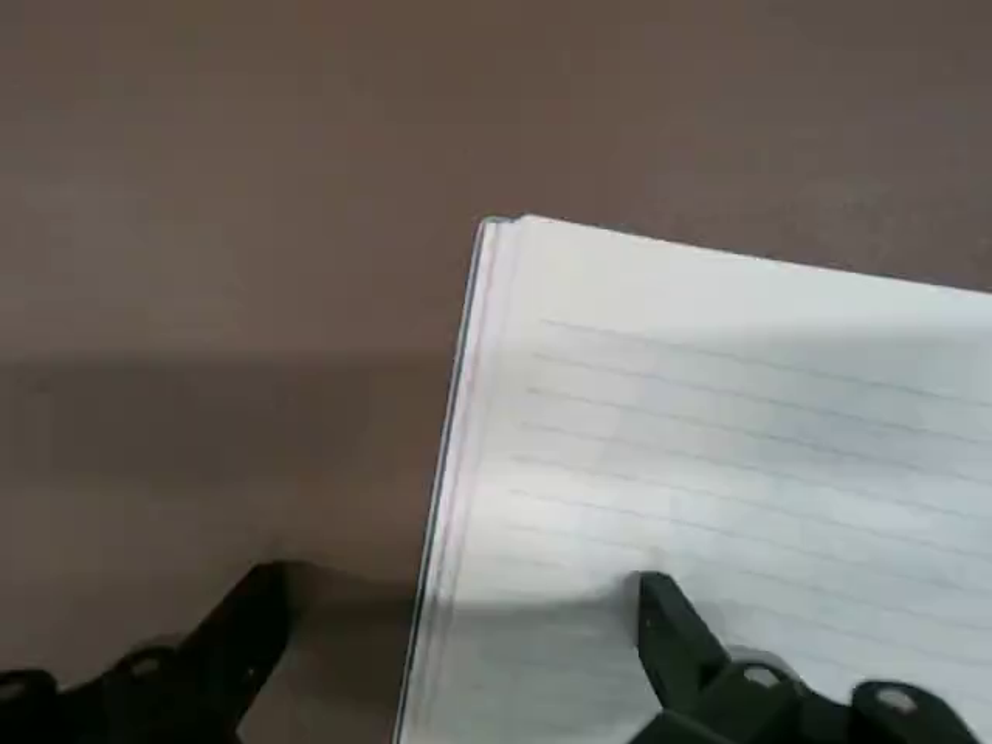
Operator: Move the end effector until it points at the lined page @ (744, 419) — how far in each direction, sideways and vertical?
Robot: Right: 6.4 centimetres and up: 4.4 centimetres
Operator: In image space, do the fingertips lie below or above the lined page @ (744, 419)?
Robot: Below
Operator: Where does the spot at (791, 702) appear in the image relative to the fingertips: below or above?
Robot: Below
